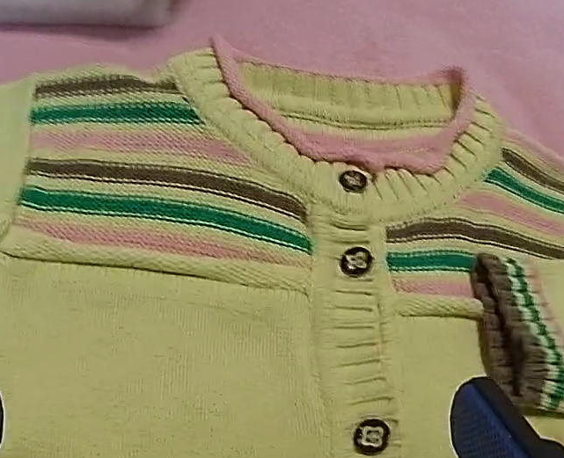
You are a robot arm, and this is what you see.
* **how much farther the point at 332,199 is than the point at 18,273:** 4.1 centimetres.
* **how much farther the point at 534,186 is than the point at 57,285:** 7.1 centimetres.
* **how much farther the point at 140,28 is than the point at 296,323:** 7.8 centimetres.
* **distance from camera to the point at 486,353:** 19.8 centimetres.
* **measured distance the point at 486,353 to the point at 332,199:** 8.7 centimetres.
